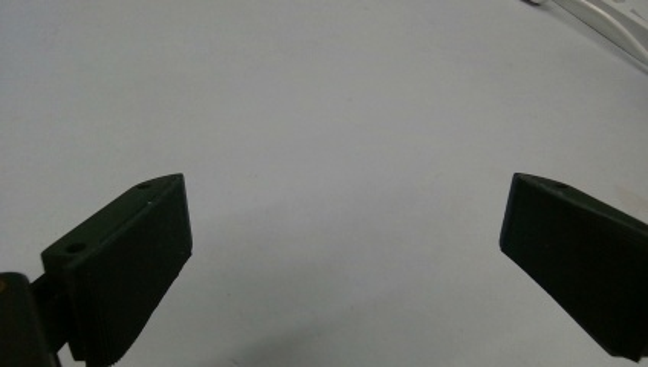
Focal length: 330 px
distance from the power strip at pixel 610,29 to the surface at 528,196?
Roughly 37.1cm in a straight line.

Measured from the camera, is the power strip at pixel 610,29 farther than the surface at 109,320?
Yes

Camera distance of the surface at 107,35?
It's 23.2cm away.

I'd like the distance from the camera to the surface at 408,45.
Depth: 28.0cm.

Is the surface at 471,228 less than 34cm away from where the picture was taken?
Yes

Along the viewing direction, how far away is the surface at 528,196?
The camera is 8.7cm from the surface at 528,196.

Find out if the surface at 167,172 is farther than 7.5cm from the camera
Yes

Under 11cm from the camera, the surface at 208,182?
No

